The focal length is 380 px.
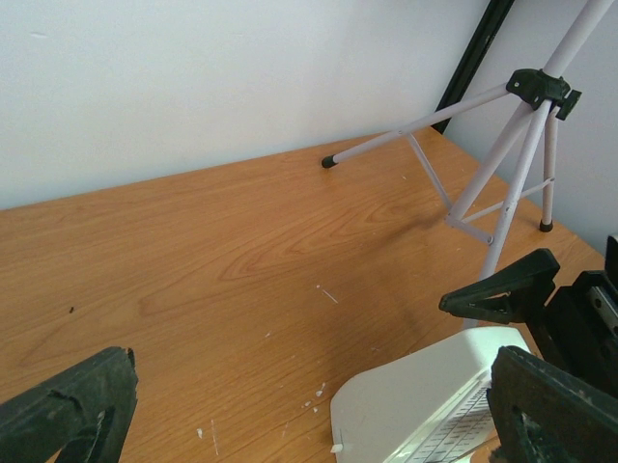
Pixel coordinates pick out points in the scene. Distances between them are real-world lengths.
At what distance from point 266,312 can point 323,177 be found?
0.900 feet

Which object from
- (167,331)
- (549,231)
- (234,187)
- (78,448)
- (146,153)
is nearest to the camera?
(78,448)

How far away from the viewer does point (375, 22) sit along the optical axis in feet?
1.894

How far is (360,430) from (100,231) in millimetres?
364

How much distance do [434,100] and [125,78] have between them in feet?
2.090

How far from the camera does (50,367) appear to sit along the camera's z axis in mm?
335

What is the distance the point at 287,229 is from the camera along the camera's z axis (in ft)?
1.708

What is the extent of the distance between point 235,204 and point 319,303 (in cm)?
18.8

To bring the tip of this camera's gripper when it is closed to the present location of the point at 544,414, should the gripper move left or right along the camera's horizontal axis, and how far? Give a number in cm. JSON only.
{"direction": "right", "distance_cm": 4.5}

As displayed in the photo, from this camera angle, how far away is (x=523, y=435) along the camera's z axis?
3.15 inches

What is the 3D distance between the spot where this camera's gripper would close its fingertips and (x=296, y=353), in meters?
0.315

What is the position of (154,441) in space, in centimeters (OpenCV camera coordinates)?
(-12.6, 17.5, 31.3)

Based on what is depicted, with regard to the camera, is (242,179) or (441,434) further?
(242,179)

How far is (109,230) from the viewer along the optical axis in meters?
0.454

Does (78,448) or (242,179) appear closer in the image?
(78,448)

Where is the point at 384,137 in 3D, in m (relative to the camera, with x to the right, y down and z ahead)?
(0.114, -0.138, 0.547)

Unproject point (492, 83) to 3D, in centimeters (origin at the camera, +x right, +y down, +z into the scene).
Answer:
(37.8, -30.2, 75.7)

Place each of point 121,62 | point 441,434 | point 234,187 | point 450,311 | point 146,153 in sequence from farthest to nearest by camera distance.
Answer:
1. point 234,187
2. point 146,153
3. point 121,62
4. point 450,311
5. point 441,434

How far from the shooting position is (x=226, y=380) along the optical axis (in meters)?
0.361

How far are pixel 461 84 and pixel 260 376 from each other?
728 millimetres

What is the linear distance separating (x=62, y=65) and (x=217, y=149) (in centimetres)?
22.6

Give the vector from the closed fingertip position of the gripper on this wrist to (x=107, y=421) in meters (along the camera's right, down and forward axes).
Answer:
(-0.046, 0.007, -0.012)

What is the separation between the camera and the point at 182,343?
0.376 metres

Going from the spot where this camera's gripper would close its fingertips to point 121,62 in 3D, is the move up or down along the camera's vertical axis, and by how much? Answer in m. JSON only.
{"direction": "up", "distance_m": 0.223}

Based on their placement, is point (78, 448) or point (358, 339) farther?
point (358, 339)

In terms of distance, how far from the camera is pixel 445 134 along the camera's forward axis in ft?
2.873

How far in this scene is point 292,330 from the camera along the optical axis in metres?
0.414
